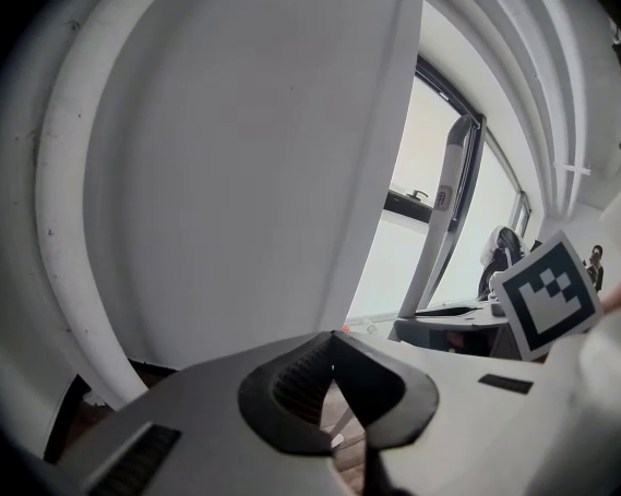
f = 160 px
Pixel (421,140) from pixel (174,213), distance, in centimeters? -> 112.9 cm.
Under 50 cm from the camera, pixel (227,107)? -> Yes.
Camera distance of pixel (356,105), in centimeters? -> 32.4 cm.
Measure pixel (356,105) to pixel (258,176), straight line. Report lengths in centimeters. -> 29.9 cm.
